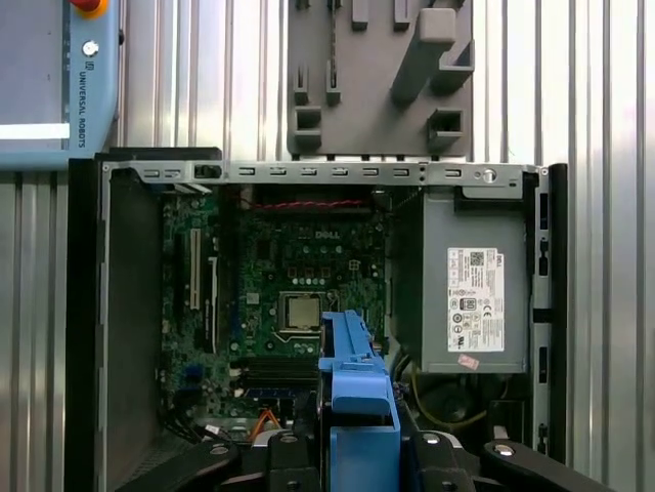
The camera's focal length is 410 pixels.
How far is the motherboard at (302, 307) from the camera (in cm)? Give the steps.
Real span ≈ 24.3 cm
Edges: (163, 305), (385, 309)
Apparent span = √((385 − 163)² + (309 − 305)²) = 222 px
Depth = focal length × real span ÷ apparent span = 410 × 24.3 ÷ 222 = 44.9 cm
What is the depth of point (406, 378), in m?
0.448
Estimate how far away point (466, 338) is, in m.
0.303
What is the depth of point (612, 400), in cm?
45.6
